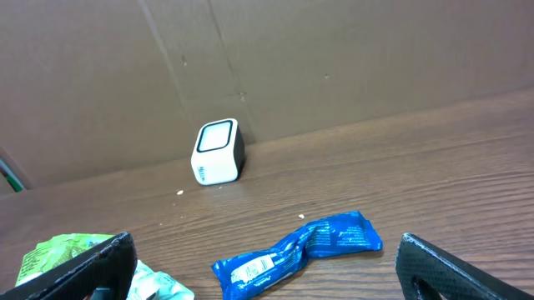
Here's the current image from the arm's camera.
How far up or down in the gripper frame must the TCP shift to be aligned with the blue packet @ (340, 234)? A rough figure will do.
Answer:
Down: 0.14 m.
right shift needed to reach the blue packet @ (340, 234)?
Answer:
Yep.
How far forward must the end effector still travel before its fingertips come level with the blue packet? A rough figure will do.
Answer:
0.16 m.
